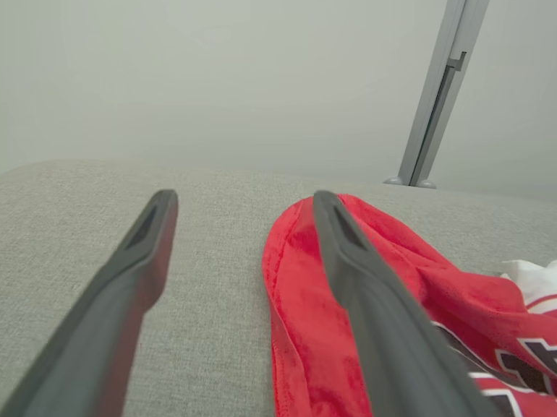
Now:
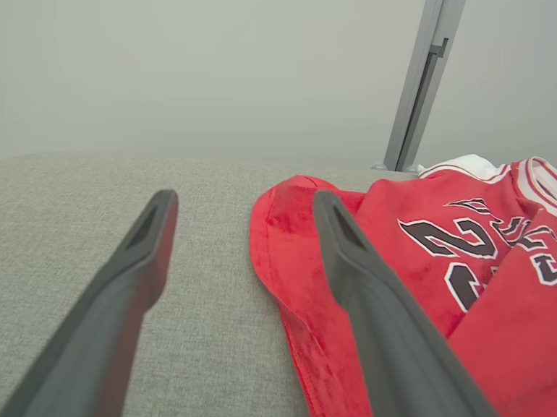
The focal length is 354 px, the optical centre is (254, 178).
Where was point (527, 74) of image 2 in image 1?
[546, 89]
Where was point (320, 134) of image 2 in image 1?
[333, 145]
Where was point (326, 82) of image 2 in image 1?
[341, 93]
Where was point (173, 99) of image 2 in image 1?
[187, 108]
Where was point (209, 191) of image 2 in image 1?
[225, 204]
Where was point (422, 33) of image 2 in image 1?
[439, 46]
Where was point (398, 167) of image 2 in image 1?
[412, 181]
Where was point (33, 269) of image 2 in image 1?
[50, 282]
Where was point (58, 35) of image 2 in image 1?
[75, 43]
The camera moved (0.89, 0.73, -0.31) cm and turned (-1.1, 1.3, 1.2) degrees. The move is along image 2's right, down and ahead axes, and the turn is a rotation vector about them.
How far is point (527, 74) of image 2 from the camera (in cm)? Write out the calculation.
In image 1: (546, 89)
Lens distortion: too large to triangulate
Depth ≈ 64.5 cm
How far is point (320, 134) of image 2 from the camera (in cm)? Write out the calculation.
In image 1: (333, 145)
Lens distortion: small
With the camera's turn undone = (333, 145) rotated by (1.1, -1.3, -1.2) degrees = (324, 137)
Shift in x = 324 − 320 = 4 px, too small to triangulate
Depth ≈ 72.7 cm
